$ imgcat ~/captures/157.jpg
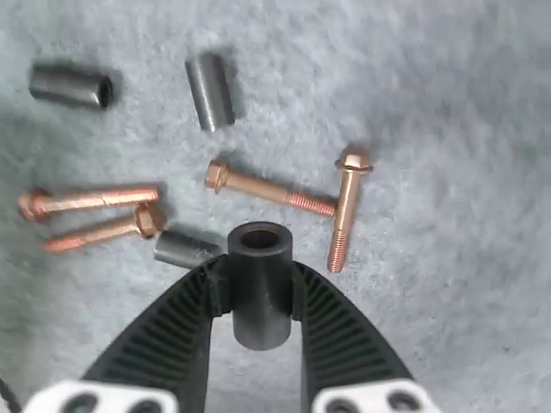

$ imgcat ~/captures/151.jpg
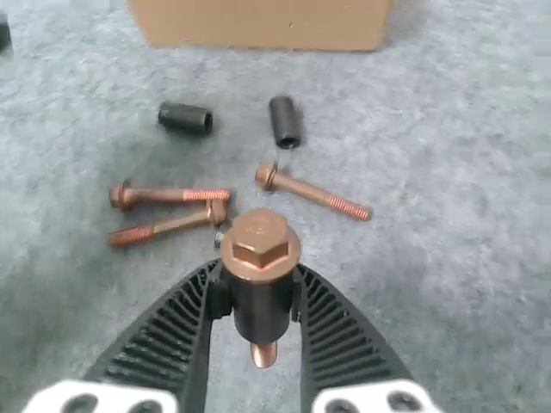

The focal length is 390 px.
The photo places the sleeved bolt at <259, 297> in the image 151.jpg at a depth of 11.3 centimeters.
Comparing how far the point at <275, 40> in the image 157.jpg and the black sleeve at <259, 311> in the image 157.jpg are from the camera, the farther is the point at <275, 40> in the image 157.jpg.
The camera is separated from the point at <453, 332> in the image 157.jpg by 25.7 centimeters.
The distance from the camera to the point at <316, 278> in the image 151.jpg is 11.8 centimeters.
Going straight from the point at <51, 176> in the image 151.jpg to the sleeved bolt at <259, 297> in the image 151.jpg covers 22.0 centimeters.
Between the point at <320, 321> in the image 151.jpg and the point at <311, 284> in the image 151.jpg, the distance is 1.8 centimeters.
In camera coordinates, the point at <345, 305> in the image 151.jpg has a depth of 10.5 centimeters.
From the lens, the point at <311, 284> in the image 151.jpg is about 11.6 centimeters away.
